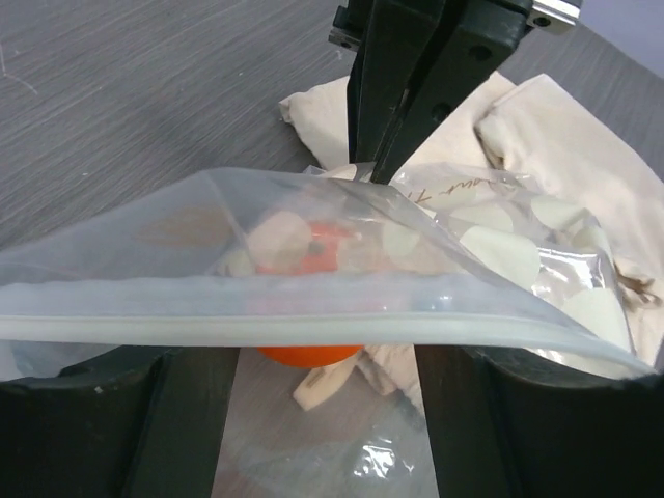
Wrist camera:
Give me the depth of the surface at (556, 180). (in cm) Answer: 34.3 cm
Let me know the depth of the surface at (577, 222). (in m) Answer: 0.261 m
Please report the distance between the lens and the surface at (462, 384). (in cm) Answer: 9.2 cm
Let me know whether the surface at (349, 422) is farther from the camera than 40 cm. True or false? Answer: False
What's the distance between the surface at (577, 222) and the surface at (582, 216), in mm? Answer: 9 mm
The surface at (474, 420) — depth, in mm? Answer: 84 mm
